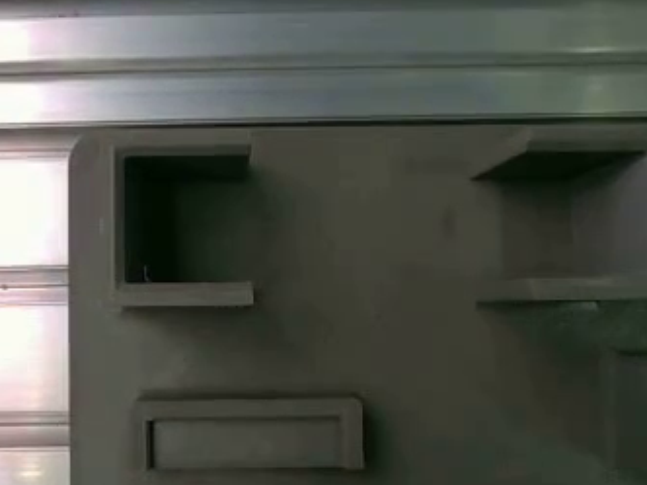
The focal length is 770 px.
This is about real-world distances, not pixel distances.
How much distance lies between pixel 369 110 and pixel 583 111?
6.0 centimetres

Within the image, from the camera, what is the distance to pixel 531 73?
22.7 centimetres

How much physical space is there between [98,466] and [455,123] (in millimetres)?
136

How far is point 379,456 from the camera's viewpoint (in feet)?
0.677

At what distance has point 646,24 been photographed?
233 millimetres

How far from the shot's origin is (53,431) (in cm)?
20.3

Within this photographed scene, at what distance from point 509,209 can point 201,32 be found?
9.8cm

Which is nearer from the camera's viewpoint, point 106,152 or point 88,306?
point 106,152

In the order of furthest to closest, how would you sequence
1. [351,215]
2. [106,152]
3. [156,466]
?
[351,215] > [156,466] > [106,152]

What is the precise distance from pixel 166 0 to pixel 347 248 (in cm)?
8.7

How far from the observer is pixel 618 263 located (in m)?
0.193

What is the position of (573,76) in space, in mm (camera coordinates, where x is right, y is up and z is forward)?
(69, 46, 229)

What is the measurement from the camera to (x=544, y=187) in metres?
0.216

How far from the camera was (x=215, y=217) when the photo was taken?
205 millimetres

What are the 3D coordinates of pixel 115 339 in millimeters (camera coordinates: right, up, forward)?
(-55, -26, 199)

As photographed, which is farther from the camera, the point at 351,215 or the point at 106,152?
the point at 351,215

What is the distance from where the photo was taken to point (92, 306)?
19.9cm
